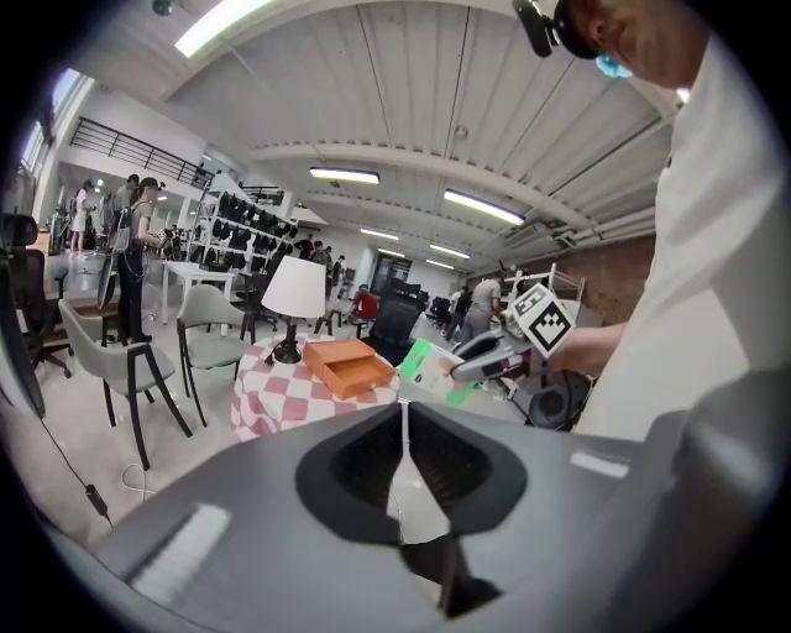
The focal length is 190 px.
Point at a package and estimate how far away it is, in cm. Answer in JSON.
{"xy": [427, 366], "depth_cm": 29.2}
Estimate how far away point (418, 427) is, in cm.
9.9
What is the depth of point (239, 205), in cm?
211.8
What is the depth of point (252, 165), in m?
2.434
